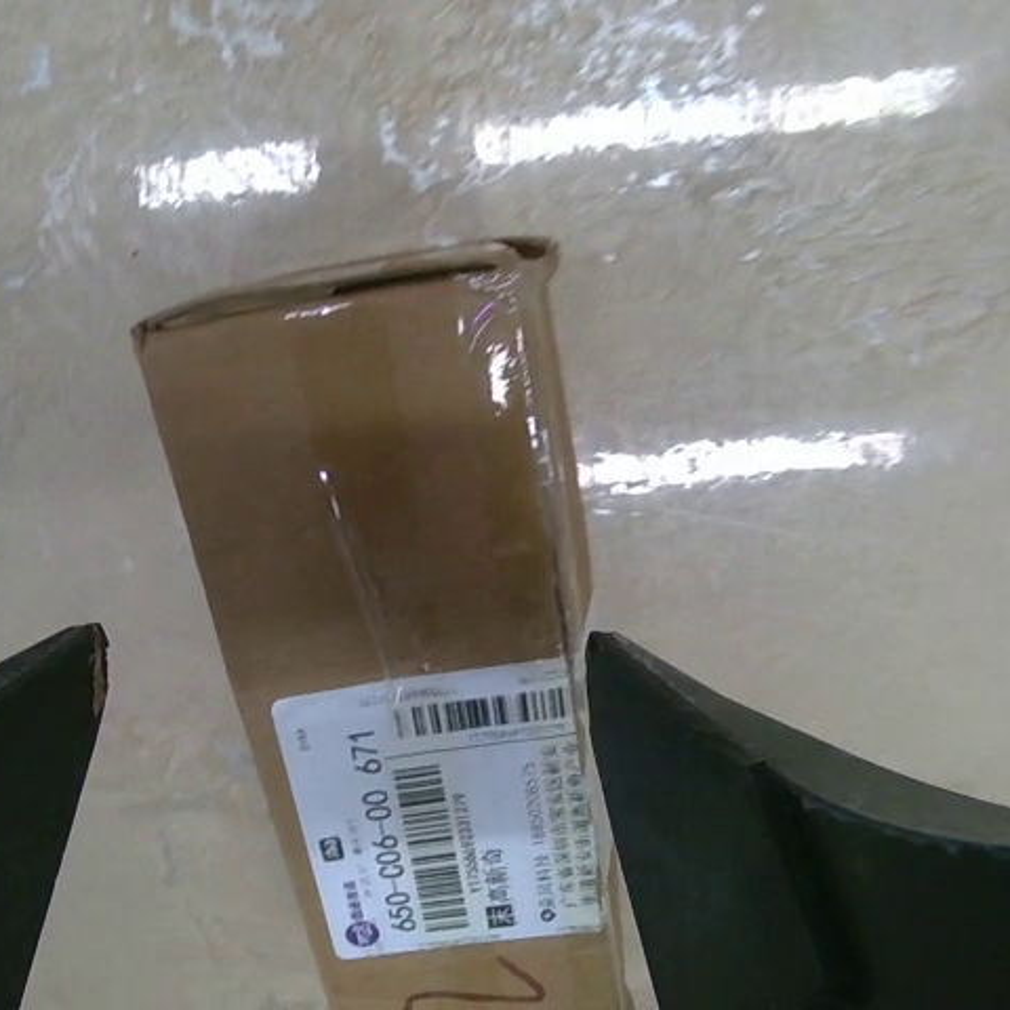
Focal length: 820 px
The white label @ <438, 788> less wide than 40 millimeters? no
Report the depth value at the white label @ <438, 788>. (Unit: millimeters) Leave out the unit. 182
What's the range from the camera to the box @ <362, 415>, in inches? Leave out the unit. 6.0
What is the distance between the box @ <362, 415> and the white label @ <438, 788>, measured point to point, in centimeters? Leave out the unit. 8.6
